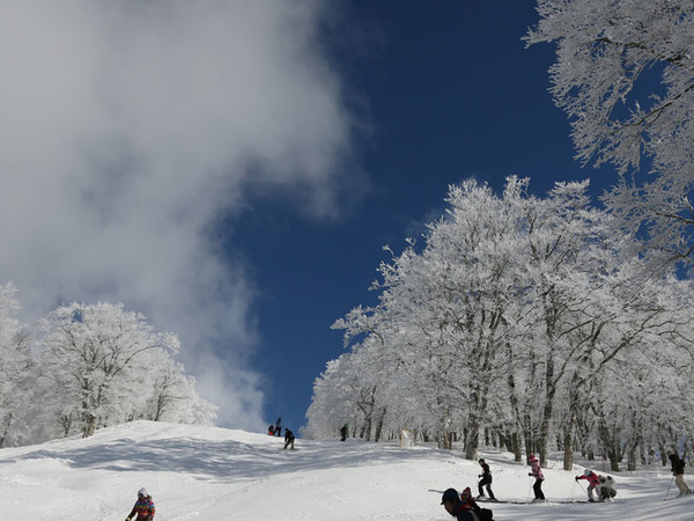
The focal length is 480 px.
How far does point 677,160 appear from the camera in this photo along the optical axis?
28.8 feet

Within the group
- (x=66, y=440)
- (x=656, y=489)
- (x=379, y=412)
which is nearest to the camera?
(x=656, y=489)

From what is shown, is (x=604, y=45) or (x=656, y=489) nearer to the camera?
(x=604, y=45)

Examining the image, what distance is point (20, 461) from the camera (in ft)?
70.4

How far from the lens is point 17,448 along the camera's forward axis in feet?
93.5

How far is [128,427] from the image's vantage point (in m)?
33.4

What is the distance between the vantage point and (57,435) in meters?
50.6

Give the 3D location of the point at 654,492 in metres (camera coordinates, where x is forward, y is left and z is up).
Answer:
(20.01, -12.59, -9.51)

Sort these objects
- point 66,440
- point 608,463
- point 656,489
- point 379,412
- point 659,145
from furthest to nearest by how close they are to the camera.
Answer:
point 379,412
point 608,463
point 66,440
point 656,489
point 659,145

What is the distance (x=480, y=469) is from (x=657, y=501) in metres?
7.47

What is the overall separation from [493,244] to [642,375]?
12496 mm

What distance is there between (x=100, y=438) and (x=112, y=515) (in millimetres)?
14720

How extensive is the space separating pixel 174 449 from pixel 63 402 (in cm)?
2279

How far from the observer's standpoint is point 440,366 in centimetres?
2267

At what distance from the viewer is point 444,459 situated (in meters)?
21.8

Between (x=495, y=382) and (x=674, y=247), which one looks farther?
(x=495, y=382)

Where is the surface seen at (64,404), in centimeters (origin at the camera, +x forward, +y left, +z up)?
(4287, 2558, -1302)

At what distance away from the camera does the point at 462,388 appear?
21.8 meters

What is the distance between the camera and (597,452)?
214 ft

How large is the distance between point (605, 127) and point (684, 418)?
104 ft

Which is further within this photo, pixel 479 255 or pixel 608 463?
pixel 608 463

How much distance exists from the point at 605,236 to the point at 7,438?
6201cm

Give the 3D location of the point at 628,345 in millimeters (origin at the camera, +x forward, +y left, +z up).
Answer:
(23649, -13658, -4122)
